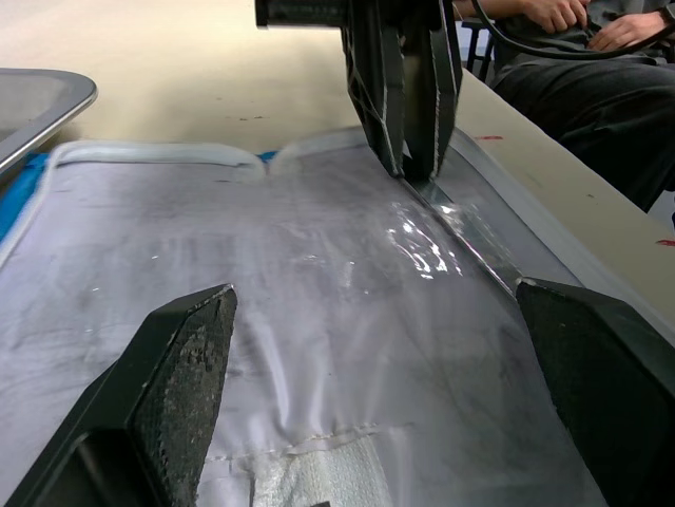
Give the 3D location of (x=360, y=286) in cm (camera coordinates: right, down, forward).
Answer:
(0.6, 1.0, 11.8)

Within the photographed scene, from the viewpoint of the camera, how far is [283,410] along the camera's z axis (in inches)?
3.52

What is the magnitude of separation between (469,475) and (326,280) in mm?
61

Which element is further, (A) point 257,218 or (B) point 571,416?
(A) point 257,218

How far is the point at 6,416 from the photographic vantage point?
8.5cm

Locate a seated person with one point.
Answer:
[570, 32]

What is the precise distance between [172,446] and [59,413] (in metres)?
0.040

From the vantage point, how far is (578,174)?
7.36 inches

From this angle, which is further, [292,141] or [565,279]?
[292,141]

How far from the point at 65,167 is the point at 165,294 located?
0.092 m

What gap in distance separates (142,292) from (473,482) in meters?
0.093

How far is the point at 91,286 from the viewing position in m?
0.115

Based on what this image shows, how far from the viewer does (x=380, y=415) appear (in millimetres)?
89

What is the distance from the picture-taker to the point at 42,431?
83mm

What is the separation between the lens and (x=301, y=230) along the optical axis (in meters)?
0.137

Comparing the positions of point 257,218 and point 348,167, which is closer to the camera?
point 257,218

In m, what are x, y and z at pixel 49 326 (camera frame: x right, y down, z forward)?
(-0.073, 0.019, 0.103)

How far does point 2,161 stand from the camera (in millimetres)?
144
